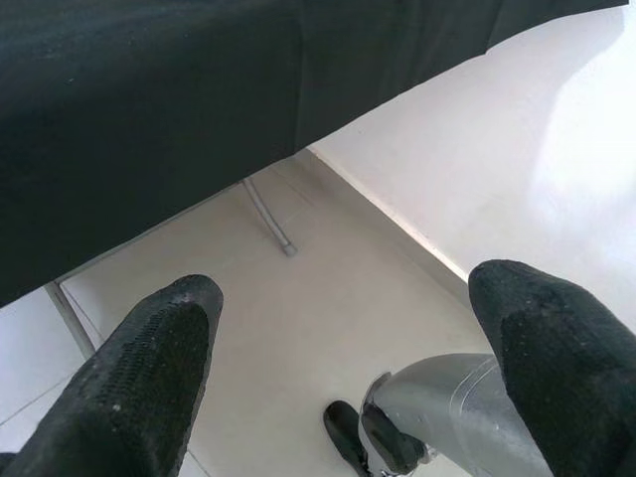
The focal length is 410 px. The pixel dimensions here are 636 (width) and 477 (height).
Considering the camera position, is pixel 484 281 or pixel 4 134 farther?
pixel 4 134

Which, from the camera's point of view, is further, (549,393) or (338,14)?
(338,14)

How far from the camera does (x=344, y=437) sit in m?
0.778

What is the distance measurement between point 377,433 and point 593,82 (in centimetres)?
56.2

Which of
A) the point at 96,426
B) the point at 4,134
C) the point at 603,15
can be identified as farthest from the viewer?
the point at 603,15

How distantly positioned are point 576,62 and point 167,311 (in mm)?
682

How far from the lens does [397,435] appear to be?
0.461 meters

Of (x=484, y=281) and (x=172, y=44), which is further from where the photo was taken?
(x=172, y=44)

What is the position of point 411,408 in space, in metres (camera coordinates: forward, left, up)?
(0.401, -0.090, -0.168)

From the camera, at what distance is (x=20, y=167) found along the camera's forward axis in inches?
7.14

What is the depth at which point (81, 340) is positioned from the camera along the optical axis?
0.791 metres

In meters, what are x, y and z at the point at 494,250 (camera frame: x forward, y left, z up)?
(0.886, -0.380, -0.025)

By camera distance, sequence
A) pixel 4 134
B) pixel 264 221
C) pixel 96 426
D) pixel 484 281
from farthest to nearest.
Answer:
pixel 264 221 > pixel 4 134 > pixel 484 281 > pixel 96 426

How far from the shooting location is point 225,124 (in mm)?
248

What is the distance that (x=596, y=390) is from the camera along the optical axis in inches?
2.37

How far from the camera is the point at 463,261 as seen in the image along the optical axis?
3.204 feet

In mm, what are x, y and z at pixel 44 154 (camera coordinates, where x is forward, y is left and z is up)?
(185, 128, 39)

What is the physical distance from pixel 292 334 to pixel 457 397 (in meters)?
0.621

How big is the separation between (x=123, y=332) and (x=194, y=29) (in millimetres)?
180

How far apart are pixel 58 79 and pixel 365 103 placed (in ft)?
0.741

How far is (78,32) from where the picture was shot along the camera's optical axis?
182 millimetres

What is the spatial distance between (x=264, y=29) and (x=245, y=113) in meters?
0.051

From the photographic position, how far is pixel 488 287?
8.5cm
